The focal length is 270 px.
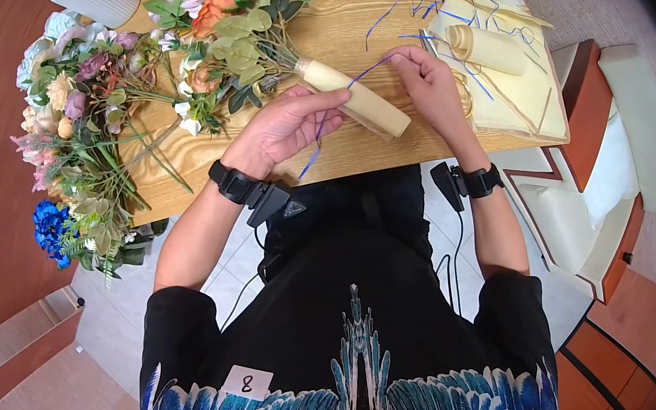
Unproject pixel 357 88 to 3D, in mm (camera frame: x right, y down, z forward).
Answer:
(37, -134, 286)

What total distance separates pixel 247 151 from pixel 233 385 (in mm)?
241

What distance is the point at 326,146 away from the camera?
0.37 metres

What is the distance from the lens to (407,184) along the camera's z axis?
520 millimetres

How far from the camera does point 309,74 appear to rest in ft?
0.94

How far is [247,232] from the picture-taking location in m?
1.06

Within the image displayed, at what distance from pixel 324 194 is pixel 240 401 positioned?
0.41m

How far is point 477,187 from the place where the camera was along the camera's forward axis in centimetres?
29.8

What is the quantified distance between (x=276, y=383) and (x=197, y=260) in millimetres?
187

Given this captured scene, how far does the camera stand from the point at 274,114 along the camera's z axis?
0.28 meters

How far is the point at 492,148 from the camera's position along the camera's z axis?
0.38m

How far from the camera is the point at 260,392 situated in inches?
6.57

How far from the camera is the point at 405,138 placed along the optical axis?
37.6 cm

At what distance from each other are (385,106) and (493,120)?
0.23 m

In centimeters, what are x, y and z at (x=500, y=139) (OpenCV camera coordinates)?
(29.5, -11.5, 37.2)

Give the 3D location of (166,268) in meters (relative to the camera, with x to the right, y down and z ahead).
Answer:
(-0.203, 0.079, 0.285)

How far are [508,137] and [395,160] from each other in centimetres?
22.1

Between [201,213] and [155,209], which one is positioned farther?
[155,209]

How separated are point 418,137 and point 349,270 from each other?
220 mm
